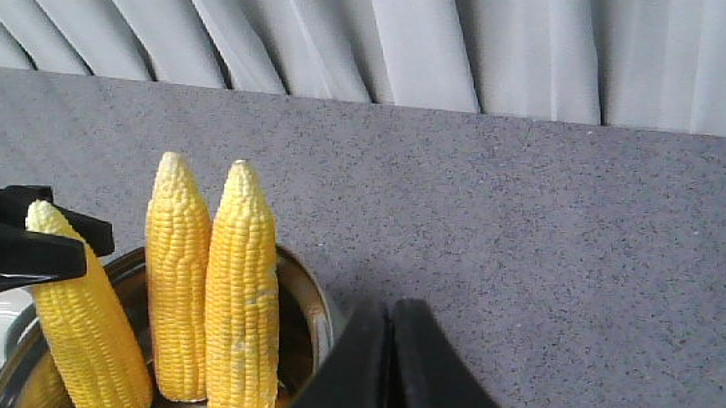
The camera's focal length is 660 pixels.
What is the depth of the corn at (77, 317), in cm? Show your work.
Actual span: about 5.0 cm
Edge pixels: (44, 332), (118, 299)
Span in pixels = sqrt((118 - 44)^2 + (332 - 299)^2) = 81 px
Depth = focal length * actual span / span in pixels = 660 * 5.0 / 81 = 40.7 cm
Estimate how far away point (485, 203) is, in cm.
61.9
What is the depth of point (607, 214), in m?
0.58
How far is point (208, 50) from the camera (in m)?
0.81
